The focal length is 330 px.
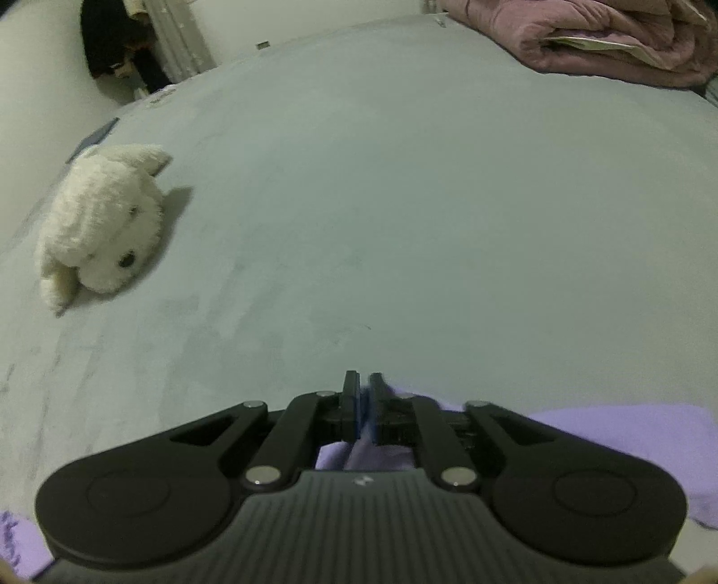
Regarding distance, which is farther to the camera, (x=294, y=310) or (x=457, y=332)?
(x=294, y=310)

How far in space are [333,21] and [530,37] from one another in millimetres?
1780

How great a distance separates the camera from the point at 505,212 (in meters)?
0.222

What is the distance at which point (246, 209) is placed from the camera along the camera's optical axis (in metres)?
0.291

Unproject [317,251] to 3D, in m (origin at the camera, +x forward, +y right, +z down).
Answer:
(0.239, -0.033, -0.034)

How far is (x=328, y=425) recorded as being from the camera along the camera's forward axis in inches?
3.52

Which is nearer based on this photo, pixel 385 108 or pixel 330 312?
pixel 330 312

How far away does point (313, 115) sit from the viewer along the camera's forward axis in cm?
38.5

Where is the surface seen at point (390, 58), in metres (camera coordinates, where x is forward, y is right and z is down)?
(0.482, 0.049, -0.428)

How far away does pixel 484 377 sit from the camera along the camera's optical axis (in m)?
0.162

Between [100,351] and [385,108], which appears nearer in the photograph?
[100,351]

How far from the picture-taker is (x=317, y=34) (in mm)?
796

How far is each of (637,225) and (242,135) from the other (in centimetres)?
46.7

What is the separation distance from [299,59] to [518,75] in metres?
0.500

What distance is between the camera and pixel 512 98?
12.73 inches

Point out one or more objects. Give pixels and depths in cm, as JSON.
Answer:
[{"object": "lilac garment", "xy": [628, 431], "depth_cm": 12.1}]

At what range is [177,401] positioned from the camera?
19.3 centimetres
